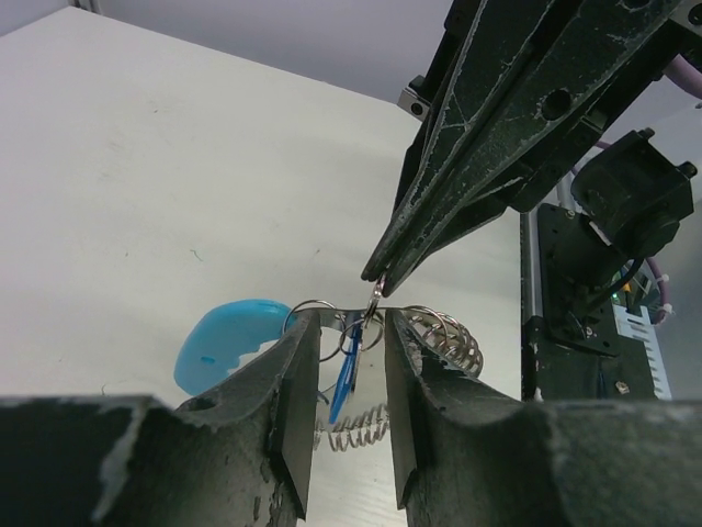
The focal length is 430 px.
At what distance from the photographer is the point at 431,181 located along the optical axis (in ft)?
0.45

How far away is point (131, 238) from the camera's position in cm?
38.4

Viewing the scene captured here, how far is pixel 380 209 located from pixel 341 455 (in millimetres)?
262

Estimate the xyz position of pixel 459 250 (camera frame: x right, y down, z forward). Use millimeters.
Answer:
(107, -12, 454)

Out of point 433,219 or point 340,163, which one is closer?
point 433,219

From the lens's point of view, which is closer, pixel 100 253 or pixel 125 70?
pixel 100 253

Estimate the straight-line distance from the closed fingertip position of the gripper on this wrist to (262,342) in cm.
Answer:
4.0

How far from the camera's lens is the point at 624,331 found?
421mm

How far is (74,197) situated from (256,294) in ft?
0.67

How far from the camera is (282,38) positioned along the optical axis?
658 millimetres

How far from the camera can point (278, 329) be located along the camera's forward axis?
0.527 ft

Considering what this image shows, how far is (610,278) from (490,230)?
0.13 metres

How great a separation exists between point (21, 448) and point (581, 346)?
1.412 feet

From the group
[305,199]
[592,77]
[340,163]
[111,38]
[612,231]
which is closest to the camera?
[592,77]

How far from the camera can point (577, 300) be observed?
42.0cm

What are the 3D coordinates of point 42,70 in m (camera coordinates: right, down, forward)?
(-0.386, -0.235, 0.518)

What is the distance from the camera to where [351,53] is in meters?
0.65

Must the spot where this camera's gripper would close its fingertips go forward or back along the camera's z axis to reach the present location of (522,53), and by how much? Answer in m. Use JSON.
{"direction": "back", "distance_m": 0.022}

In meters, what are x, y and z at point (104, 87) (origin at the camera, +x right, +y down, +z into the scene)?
(-0.311, -0.216, 0.521)

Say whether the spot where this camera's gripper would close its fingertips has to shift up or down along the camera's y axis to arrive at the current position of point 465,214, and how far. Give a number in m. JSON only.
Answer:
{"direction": "up", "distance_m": 0.039}

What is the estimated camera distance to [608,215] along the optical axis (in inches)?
14.12

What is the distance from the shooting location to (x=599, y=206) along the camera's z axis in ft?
1.20

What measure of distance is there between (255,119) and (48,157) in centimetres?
22.6

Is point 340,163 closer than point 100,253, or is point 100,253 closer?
point 100,253

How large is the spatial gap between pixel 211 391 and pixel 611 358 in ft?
1.35

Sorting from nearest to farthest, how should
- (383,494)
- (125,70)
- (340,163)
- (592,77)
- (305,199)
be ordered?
(592,77) < (383,494) < (305,199) < (340,163) < (125,70)

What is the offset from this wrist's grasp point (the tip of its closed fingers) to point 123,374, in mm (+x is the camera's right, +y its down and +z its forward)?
(-166, 62, 157)
